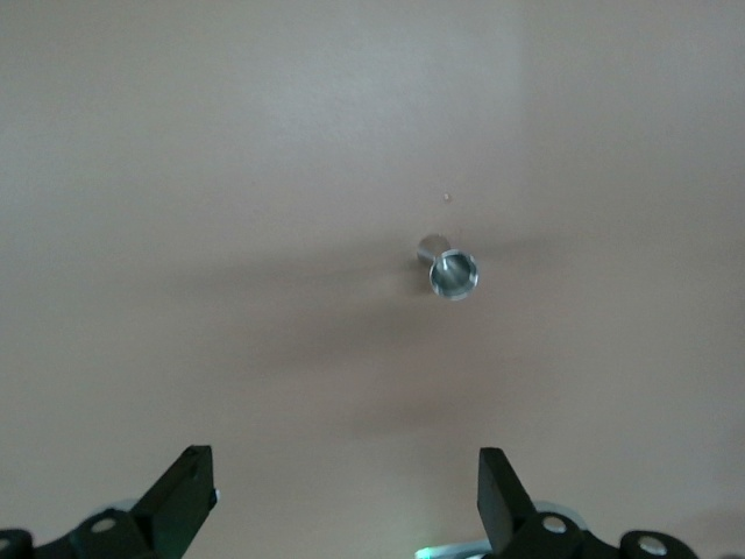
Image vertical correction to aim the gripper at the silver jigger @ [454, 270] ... up
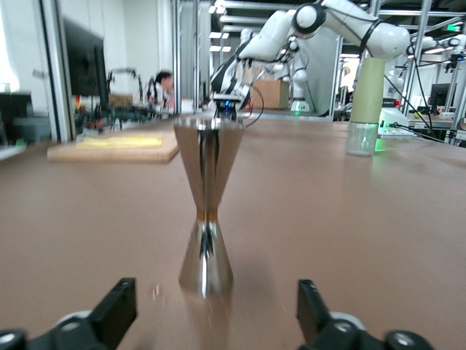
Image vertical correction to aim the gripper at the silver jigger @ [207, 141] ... up
